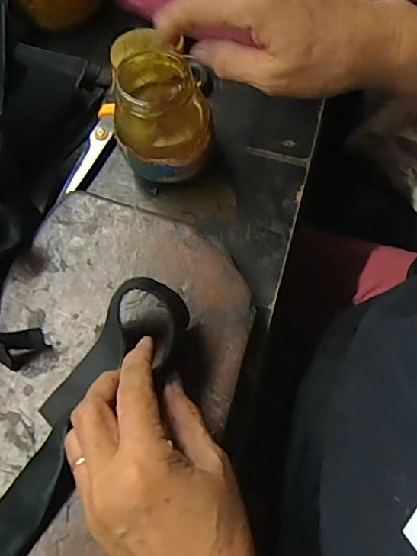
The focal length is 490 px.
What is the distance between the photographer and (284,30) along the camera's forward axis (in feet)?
0.85

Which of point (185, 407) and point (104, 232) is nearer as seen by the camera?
point (185, 407)

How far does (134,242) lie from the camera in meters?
0.36

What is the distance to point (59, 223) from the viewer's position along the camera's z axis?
367mm

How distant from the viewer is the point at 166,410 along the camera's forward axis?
284 mm

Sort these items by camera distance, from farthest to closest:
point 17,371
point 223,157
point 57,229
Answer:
point 223,157
point 57,229
point 17,371

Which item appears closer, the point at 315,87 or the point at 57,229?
the point at 315,87

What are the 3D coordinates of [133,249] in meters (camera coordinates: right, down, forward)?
(-0.052, -0.021, 0.355)

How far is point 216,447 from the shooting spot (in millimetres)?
270

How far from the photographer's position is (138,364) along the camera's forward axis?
28.0 centimetres

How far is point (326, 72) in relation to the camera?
0.27 m

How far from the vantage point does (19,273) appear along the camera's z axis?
0.36m

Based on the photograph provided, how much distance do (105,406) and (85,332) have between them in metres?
0.08

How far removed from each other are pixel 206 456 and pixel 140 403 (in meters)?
0.05

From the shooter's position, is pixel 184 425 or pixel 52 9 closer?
pixel 184 425

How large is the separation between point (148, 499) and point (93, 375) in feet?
0.36

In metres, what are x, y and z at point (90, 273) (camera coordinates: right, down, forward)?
(-0.081, -0.004, 0.350)

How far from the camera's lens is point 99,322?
338 mm

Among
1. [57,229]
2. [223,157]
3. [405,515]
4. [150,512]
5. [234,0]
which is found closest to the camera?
[405,515]

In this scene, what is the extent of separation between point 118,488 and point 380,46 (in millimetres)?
267

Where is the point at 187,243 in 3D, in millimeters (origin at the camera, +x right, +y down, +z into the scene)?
(-14, -25, 353)

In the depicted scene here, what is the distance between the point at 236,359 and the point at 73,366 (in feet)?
0.34
